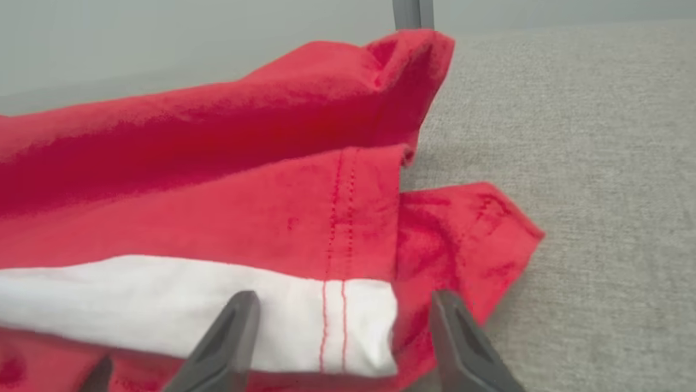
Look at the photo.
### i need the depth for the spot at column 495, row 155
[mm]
179mm

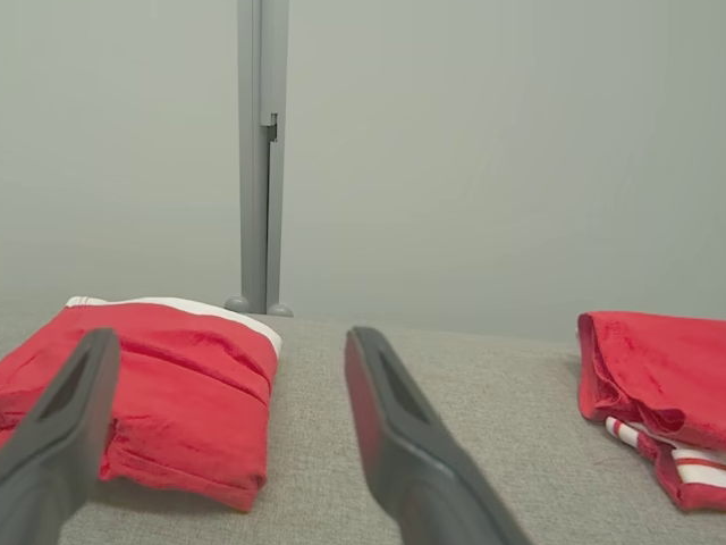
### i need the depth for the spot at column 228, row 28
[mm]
686mm

